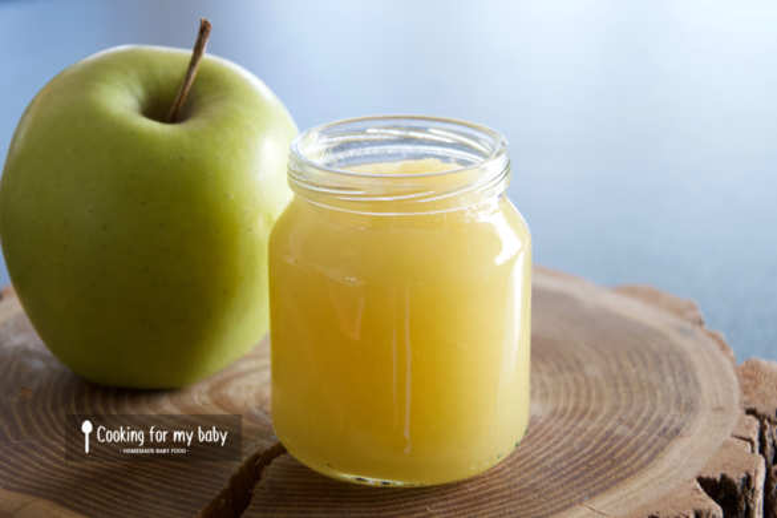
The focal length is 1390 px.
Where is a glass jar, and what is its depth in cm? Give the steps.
Position in the image: (400, 303)
Endpoints: (400, 117), (400, 484)
Apparent size = 484 - 117 = 367 px
Physical size ~ 8.0 cm
Distance = focal length * physical size / apparent size = 1390 * 8.0 / 367 = 30.3 cm
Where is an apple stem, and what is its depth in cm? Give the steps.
Position in the image: (190, 69)
Endpoints: (172, 122), (207, 21)
Apparent size = sqrt((207 - 172)**2 + (122 - 21)**2) = 107 px
Physical size ~ 2.6 cm
Distance = focal length * physical size / apparent size = 1390 * 2.6 / 107 = 33.8 cm
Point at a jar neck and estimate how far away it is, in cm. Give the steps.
Position in the image: (400, 166)
Endpoints: (288, 166), (509, 164)
Apparent size = sqrt((509 - 288)**2 + (166 - 164)**2) = 221 px
Physical size ~ 4.9 cm
Distance = focal length * physical size / apparent size = 1390 * 4.9 / 221 = 30.8 cm
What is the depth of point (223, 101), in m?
0.35
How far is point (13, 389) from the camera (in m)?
0.35
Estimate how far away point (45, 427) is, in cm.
33.7
